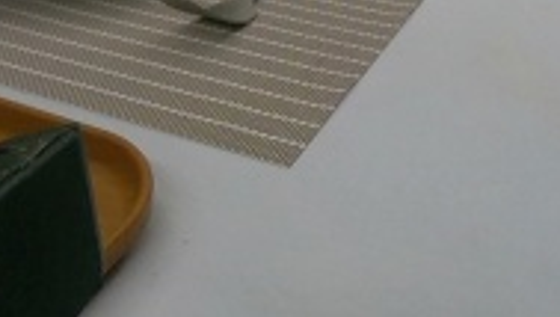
further back: point x=40, y=250 or point x=244, y=199	point x=244, y=199
distant one of point x=413, y=285, point x=354, y=134	point x=354, y=134
point x=454, y=4 to point x=354, y=134 straight line (centimetres)	13
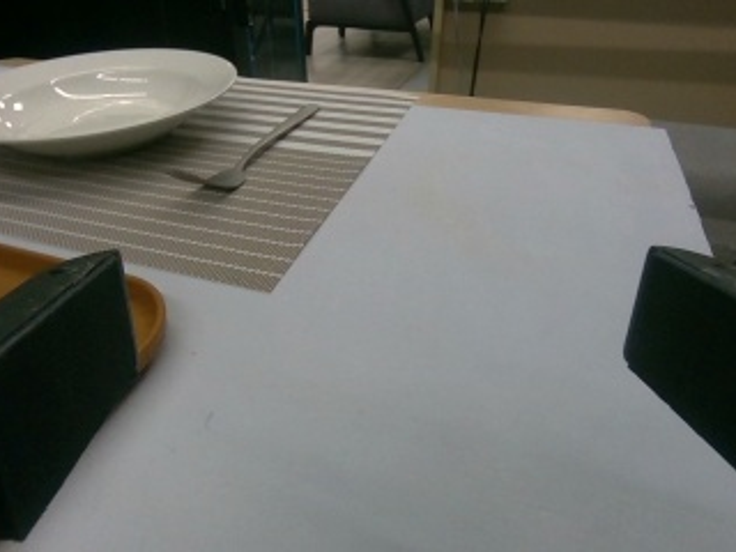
further back: point x=730, y=90 or point x=382, y=463	point x=730, y=90
distant one of point x=263, y=118, point x=716, y=72	point x=716, y=72
point x=709, y=182 to point x=83, y=224 straight line (centimetres)	215
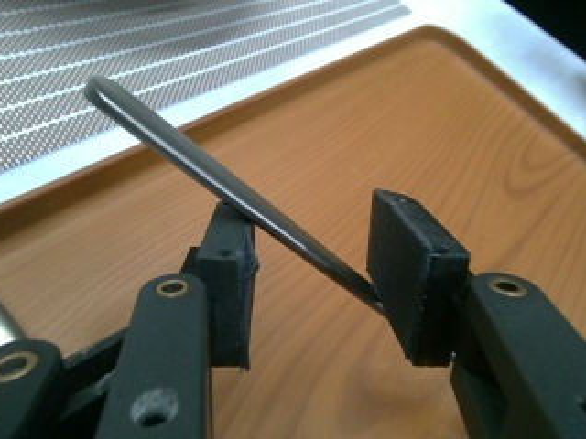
further back: point x=416, y=81 or point x=314, y=213	point x=416, y=81
distant one of point x=416, y=185, point x=381, y=330	point x=416, y=185
point x=416, y=81 to point x=314, y=213 straight line (centimetres)	15
